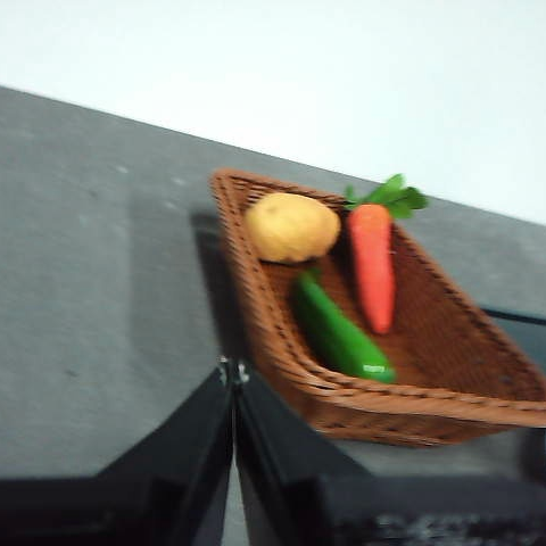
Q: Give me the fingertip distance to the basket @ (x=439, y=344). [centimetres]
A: 30.4 cm.
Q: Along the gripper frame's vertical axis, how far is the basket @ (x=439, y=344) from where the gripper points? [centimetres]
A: Down by 11.6 cm.
